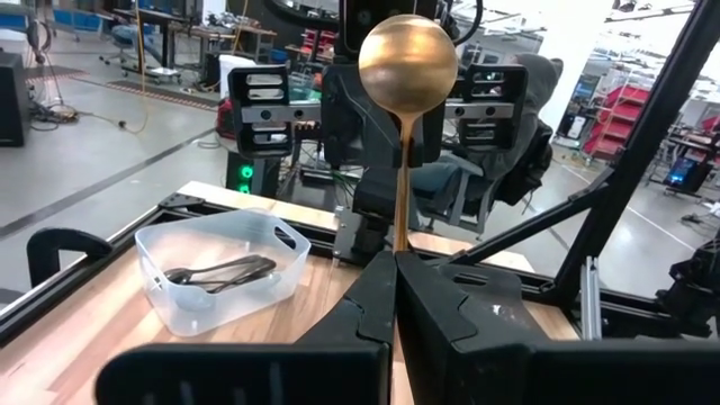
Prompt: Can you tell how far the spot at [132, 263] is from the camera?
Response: 514 mm

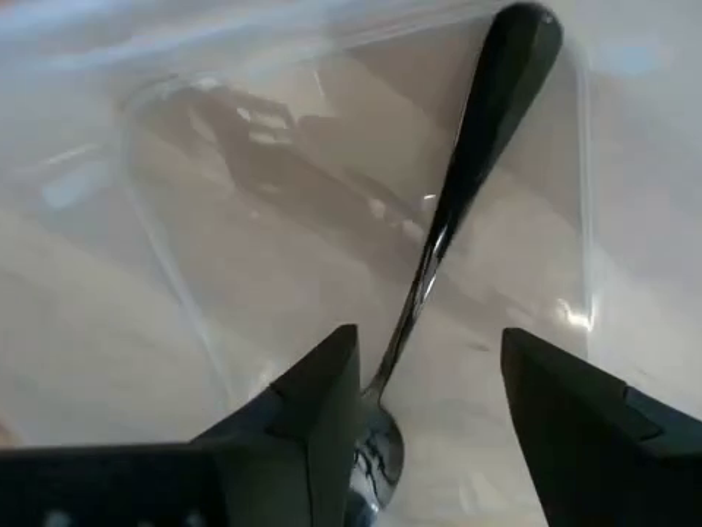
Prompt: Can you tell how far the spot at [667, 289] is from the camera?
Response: 140 mm

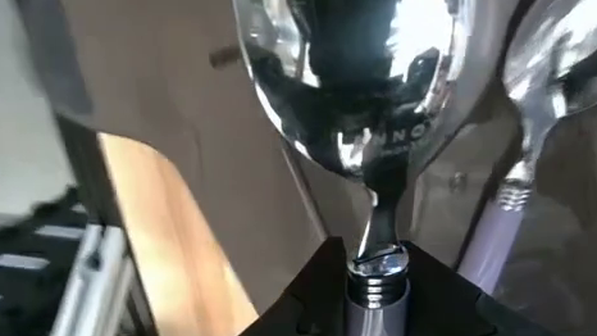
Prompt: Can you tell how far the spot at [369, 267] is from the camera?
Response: 77 mm

